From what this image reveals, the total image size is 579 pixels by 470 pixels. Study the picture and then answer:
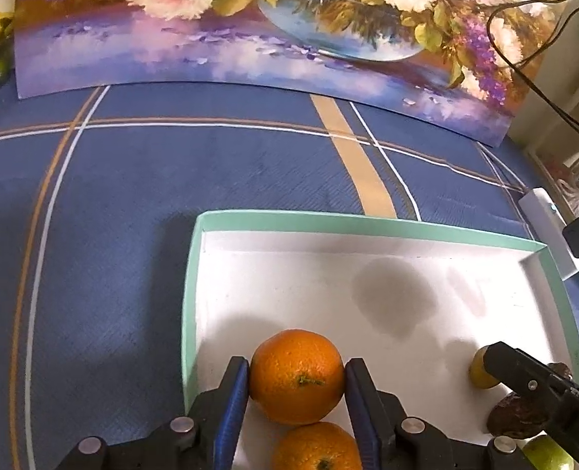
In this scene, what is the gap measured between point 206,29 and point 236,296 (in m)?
0.226

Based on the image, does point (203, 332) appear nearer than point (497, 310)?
Yes

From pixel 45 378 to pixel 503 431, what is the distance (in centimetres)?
24.7

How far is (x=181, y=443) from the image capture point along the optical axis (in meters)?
0.061

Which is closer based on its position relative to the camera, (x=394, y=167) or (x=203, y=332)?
(x=203, y=332)

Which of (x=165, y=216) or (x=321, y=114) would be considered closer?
(x=165, y=216)

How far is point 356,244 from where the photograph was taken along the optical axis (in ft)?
0.571

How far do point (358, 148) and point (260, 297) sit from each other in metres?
0.156

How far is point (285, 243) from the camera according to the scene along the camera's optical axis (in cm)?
16.1

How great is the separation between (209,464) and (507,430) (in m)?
0.173

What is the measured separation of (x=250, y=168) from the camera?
0.199 metres

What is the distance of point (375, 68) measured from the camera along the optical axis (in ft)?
0.915

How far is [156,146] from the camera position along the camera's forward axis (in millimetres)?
191

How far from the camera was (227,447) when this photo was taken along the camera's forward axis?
0.068 metres

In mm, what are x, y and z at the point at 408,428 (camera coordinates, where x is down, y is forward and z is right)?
(49, 65, 31)

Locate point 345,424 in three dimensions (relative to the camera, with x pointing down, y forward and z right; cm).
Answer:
(8.6, 12.4, 2.6)

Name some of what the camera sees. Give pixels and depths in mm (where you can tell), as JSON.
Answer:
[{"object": "green fruit", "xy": [550, 460]}, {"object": "flower painting", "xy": [278, 9]}, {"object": "orange", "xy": [297, 375], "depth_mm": 102}]

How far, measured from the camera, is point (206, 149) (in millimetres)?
200
